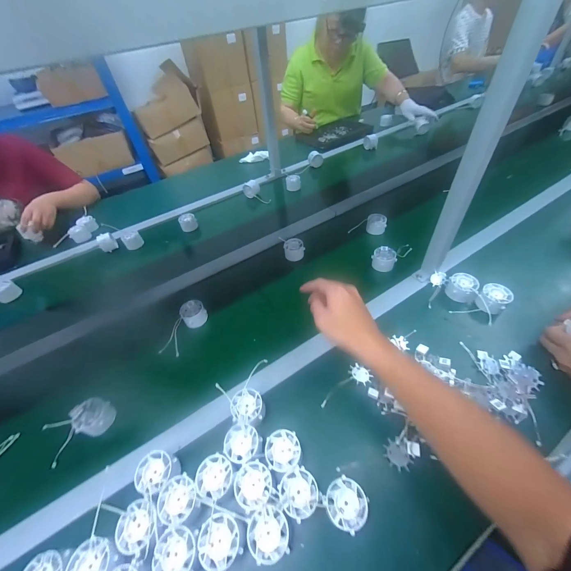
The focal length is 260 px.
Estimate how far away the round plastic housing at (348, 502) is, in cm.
32.7
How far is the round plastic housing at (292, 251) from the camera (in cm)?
68.1
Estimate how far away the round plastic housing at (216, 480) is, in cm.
35.8
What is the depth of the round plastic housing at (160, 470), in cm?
37.1
